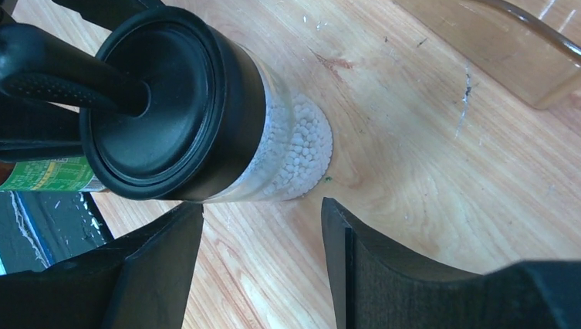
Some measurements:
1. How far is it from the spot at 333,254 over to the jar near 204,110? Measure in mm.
The vector from the spot at 333,254 to the jar near 204,110 has a length of 67 mm.
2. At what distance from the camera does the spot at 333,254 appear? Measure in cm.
The spot at 333,254 sits 11.9 cm from the camera.
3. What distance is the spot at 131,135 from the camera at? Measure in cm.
The camera sees the spot at 131,135 at a depth of 9.8 cm.
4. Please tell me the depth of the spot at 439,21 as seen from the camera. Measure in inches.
From the viewpoint of this photo, the spot at 439,21 is 6.8 in away.
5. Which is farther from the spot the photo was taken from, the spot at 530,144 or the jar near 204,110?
Of the spot at 530,144 and the jar near 204,110, the camera is farther from the spot at 530,144.
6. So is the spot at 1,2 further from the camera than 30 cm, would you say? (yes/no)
no
